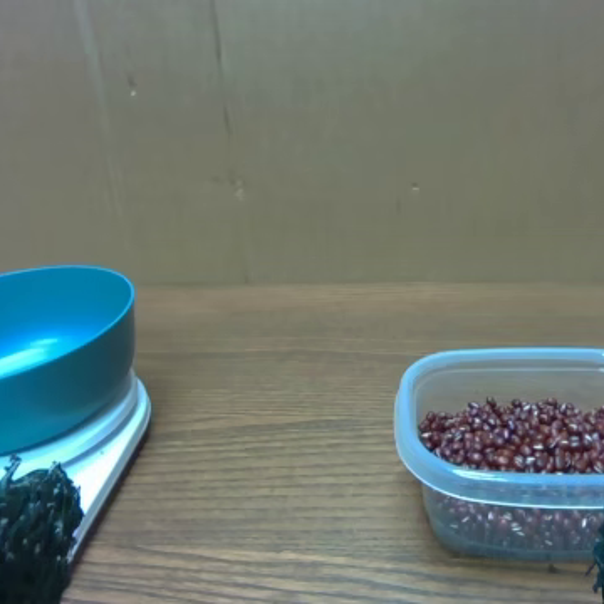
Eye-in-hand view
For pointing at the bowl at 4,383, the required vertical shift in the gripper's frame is down.
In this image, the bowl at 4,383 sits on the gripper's left.
